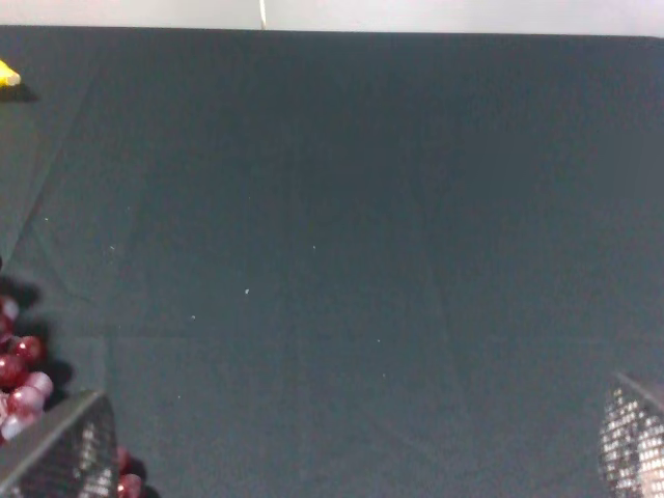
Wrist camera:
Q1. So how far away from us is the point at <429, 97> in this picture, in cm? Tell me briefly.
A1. The point at <429, 97> lies at roughly 59.3cm from the camera.

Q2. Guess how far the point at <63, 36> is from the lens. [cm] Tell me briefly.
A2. Measured from the camera, the point at <63, 36> is 64.6cm away.

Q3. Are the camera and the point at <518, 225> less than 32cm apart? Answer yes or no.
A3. No

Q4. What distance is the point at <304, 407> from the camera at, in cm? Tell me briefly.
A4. The point at <304, 407> sits 38.6cm from the camera.

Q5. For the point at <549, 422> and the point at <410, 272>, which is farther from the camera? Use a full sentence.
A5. Between the point at <549, 422> and the point at <410, 272>, the one lying at greater depth is the point at <410, 272>.

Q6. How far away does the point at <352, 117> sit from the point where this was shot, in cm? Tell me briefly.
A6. The camera is separated from the point at <352, 117> by 57.0cm.

